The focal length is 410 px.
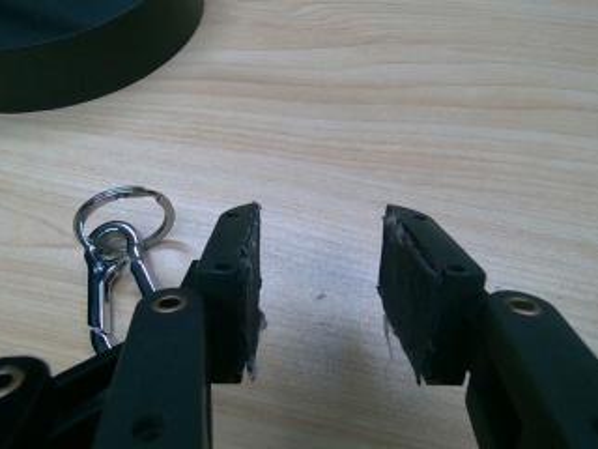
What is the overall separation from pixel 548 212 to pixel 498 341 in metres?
0.103

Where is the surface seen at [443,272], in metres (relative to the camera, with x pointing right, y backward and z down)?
(0.026, -0.074, 0.009)

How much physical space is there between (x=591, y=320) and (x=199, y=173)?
0.141 metres

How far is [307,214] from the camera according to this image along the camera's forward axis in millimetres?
146

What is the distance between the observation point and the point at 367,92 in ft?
0.590

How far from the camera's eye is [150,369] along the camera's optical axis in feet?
0.185

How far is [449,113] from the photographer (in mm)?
174

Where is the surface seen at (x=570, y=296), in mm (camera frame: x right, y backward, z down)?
(88, -132, 23)

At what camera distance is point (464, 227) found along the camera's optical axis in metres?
0.145

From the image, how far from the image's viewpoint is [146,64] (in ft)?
0.587

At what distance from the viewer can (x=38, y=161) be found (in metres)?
0.156

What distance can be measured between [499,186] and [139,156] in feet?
0.457

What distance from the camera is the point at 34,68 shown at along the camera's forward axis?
152mm

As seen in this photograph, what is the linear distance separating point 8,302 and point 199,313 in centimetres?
9.5

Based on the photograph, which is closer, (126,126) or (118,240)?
(118,240)

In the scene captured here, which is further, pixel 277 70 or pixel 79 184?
pixel 277 70

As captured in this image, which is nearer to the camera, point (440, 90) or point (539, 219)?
point (539, 219)
